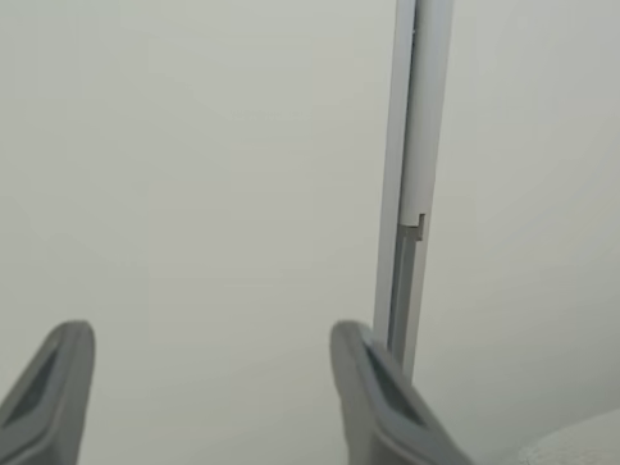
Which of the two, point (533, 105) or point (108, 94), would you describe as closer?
point (108, 94)

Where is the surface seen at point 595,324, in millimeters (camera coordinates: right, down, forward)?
(451, 149, 1048)

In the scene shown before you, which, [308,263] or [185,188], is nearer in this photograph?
[185,188]

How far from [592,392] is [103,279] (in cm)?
86.0

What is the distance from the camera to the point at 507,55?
0.836 metres

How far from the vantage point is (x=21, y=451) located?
73 millimetres

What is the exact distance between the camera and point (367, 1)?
71.3 centimetres

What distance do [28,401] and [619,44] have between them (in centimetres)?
101.6

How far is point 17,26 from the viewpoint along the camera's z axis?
0.527m

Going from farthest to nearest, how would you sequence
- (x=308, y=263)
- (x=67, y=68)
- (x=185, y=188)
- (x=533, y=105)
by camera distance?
(x=533, y=105) > (x=308, y=263) > (x=185, y=188) > (x=67, y=68)

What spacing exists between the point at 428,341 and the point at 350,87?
35.6cm

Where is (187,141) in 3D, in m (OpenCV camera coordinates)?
(-0.122, -0.091, 0.628)

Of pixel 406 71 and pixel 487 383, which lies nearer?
pixel 406 71

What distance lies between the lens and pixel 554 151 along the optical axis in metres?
0.915

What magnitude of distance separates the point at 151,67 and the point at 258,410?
1.317 feet

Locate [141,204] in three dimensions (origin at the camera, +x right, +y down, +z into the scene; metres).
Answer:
(-0.166, -0.029, 0.611)

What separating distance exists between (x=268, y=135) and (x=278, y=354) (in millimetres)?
251

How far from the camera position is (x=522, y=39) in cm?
84.3

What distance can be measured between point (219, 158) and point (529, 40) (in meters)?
0.447

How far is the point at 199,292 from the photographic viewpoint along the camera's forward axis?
2.170ft

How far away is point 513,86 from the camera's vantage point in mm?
850

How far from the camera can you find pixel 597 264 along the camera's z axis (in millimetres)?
1018

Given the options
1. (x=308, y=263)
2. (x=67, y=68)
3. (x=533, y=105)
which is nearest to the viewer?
(x=67, y=68)
